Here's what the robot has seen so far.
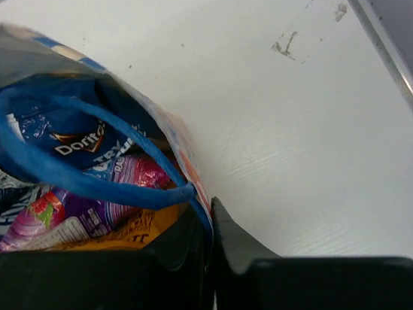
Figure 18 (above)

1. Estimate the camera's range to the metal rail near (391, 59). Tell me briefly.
The camera is 35.5 centimeters from the metal rail near (391, 59).
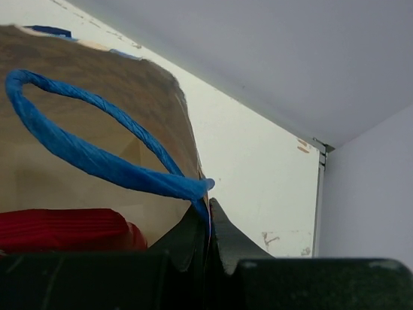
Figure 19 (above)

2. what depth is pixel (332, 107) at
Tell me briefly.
62.0 centimeters, roughly.
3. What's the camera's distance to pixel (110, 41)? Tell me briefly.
Roughly 55.1 centimeters from the viewpoint.
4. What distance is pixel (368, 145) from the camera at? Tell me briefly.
It's roughly 62.1 centimeters from the lens.
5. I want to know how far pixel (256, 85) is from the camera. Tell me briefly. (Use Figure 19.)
Its depth is about 62.9 centimeters.
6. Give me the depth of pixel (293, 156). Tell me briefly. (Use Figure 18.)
35.2 centimeters.
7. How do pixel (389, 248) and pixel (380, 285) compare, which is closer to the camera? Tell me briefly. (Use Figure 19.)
Should be pixel (380, 285).
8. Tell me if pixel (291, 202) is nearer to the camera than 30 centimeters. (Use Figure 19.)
No
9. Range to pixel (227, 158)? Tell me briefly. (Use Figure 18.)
Pixel (227, 158) sits about 36.3 centimeters away.
